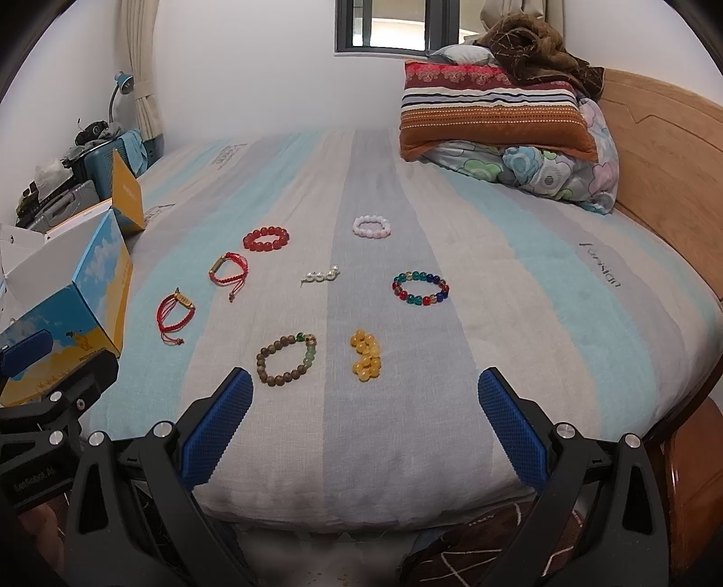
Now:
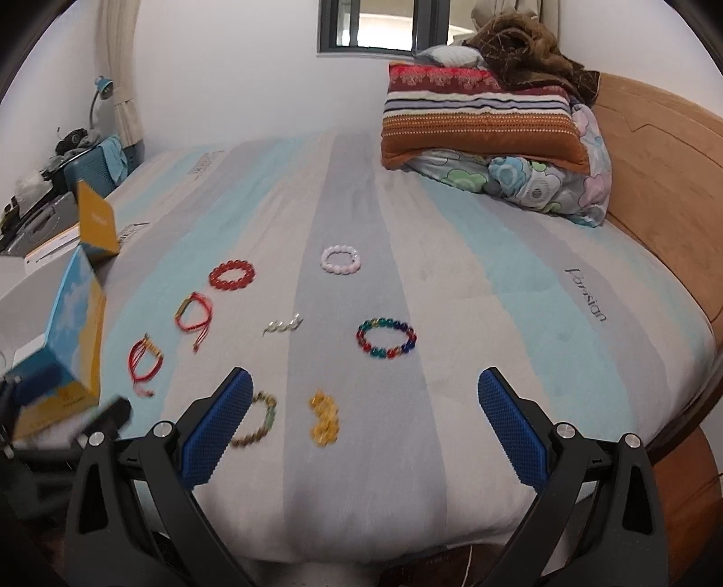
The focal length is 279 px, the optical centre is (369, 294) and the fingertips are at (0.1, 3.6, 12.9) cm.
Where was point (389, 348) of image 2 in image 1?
[425, 296]
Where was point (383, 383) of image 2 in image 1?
[421, 325]
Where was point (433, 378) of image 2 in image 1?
[467, 323]
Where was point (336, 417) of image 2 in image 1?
[378, 354]
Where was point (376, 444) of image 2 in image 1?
[419, 378]
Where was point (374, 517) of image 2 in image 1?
[420, 454]
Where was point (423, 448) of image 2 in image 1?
[465, 384]
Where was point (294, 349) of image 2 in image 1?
[332, 297]
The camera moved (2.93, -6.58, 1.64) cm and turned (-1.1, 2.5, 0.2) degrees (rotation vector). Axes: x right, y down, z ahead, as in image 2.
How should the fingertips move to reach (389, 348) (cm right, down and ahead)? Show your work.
In image 1: (425, 296)
Lens distortion: small
Without the rotation = (425, 296) rotated by (1.1, -2.5, -0.2) degrees = (412, 290)
Disparity in y = 290 - 348 = -58 px
Pixels from centre = 290 - 294 = -4 px
Depth = (focal length * move down - pixels from centre * move ahead) / disparity = (279 * (-6.58) - (-4) * 1.64) / (-58) = (-1835.82 - (-6.56)) / (-58) = -1829.26 / (-58) = 31.5 cm
Right of the camera = (x - centre x) * depth / focal length = (389 - 369) * 31.5 / 279 = 2.3 cm
Down from the camera = (y - centre y) * depth / focal length = (348 - 294) * 31.5 / 279 = 6.1 cm
From the fingertips = (right, down, depth) - fingertips = (2.3, 6.1, 31.5) - (0.1, 3.6, 12.9) = (2.2, 2.5, 18.6) cm
Between the fingers? no
